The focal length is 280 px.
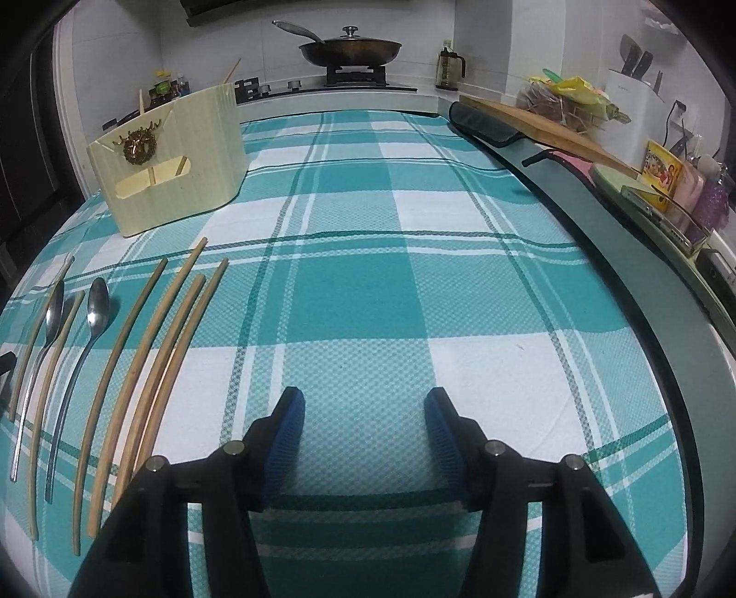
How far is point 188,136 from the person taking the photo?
180 mm

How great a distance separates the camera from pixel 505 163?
0.33m

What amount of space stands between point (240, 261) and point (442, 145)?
36.2 cm

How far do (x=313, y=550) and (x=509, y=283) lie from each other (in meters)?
0.19

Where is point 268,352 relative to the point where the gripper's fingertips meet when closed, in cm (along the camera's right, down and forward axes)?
(-5.0, -1.9, 1.2)

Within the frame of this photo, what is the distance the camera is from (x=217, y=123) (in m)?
0.19

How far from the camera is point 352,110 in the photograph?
53.6 centimetres

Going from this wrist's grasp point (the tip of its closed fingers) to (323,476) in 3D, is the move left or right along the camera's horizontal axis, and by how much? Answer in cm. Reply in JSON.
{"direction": "left", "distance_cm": 1.7}

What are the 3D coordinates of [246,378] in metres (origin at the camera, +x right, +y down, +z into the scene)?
(-0.059, 0.030, 0.132)

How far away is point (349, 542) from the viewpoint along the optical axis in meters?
0.09

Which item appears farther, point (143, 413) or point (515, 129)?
point (515, 129)

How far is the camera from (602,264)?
0.19m

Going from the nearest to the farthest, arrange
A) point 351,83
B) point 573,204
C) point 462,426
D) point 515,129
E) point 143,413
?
point 462,426
point 143,413
point 573,204
point 515,129
point 351,83

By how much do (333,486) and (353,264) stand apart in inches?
5.26

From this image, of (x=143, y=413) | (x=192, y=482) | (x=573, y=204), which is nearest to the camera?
(x=192, y=482)

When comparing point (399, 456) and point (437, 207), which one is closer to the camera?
point (399, 456)

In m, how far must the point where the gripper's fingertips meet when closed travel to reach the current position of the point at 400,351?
0.03

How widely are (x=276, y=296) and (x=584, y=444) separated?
7.69 inches

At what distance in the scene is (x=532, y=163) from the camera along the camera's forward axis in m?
0.25

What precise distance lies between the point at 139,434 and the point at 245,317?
0.10 m

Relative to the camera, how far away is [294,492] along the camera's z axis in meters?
0.10

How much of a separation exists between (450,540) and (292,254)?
0.19 meters

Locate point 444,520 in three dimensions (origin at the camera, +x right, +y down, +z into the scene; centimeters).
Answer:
(3.3, 8.1, 9.0)

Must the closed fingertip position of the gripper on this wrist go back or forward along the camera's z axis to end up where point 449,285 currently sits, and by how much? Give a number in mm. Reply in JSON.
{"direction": "forward", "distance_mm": 42}

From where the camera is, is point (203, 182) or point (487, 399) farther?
point (203, 182)

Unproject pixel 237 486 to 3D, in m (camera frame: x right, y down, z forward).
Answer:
(-0.034, 0.046, 0.061)

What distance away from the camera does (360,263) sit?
18.4 centimetres
